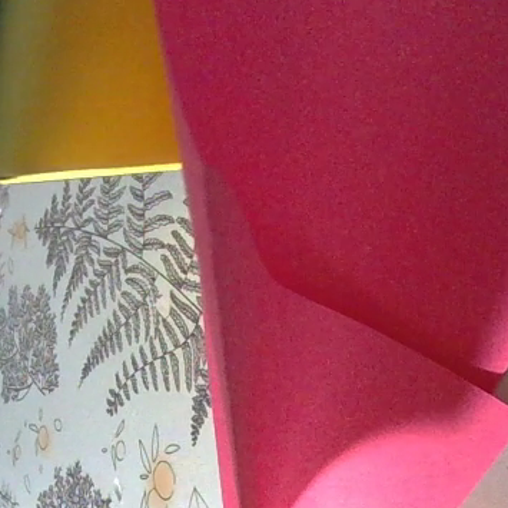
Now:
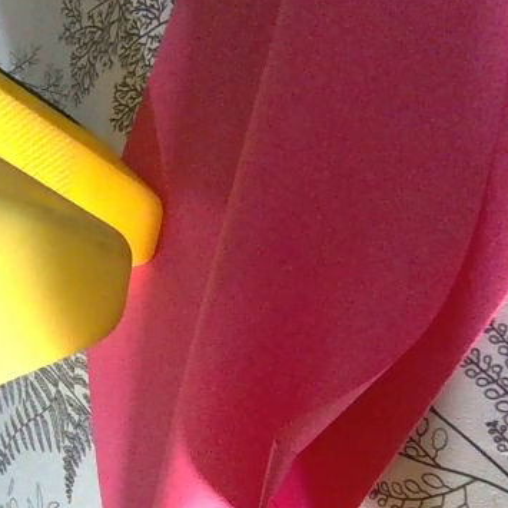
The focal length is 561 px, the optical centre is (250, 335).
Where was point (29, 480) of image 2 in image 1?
[145, 421]
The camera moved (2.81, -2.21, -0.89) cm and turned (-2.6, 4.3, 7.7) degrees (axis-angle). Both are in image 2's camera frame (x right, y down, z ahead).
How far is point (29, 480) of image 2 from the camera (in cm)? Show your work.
Match in image 1: (145, 421)
Lens distortion: small
With the camera's turn undone = (145, 421) rotated by (2.6, -4.3, -7.7) degrees = (113, 413)
Shift in x = 113 - 29 = 84 px
Pixels from centre = 113 - 250 = -137 px
Depth = (focal length × move right - pixels from centre × move ahead) / shift = (561 × 2.81 - (-137) × (-0.89)) / 84 = (1576.41 - 121.93) / 84 = 1454.48 / 84 = 17.3 cm
